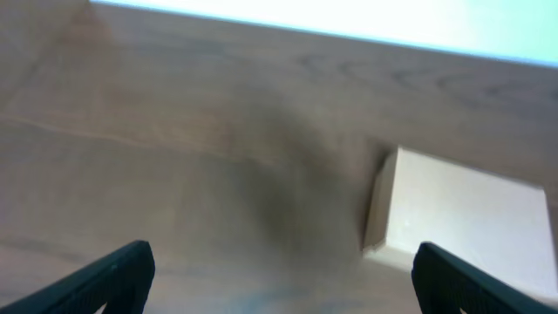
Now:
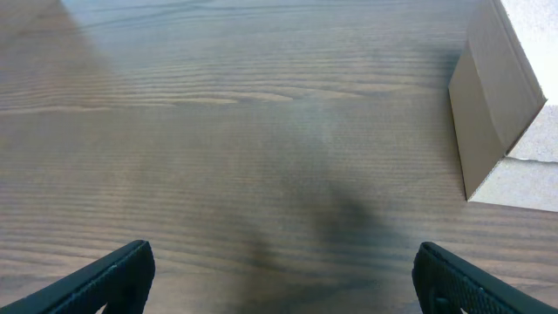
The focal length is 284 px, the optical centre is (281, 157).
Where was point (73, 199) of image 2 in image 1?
[137, 218]
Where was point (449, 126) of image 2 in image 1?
[367, 207]
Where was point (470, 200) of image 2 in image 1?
[362, 257]
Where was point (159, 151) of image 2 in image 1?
[192, 192]
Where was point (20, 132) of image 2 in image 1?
[86, 153]
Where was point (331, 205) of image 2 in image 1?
[292, 248]
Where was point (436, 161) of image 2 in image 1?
[353, 230]
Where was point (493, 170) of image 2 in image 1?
[370, 252]
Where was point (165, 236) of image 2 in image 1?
[198, 253]
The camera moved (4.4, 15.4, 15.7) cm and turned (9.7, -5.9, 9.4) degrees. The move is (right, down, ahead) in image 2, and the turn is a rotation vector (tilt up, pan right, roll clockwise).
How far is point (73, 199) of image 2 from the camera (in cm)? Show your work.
Match in image 1: (137, 218)
Lens distortion: small
With the camera's turn undone = (137, 218) rotated by (-9.7, 5.9, -9.4) degrees = (181, 288)
Disparity in x = 181 - 73 = 108 px
Pixels from centre = 181 - 281 = -100 px
Depth = (focal length * move right - pixels from centre * move ahead) / disparity = (284 * 4.4 - (-100) * 15.7) / 108 = (1249.6 - (-1570)) / 108 = 2819.6 / 108 = 26.1 cm
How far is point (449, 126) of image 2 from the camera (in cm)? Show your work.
Match in image 1: (367, 207)
Lens distortion: small
With the camera's turn undone = (367, 207) rotated by (-9.7, 5.9, -9.4) degrees = (416, 243)
Disparity in y = 243 - 126 = 117 px
Pixels from centre = 243 - 157 = 86 px
Depth = (focal length * move down - pixels from centre * move ahead) / disparity = (284 * 15.4 - 86 * 15.7) / 117 = (4373.6 - 1350.2) / 117 = 3023.4 / 117 = 25.8 cm
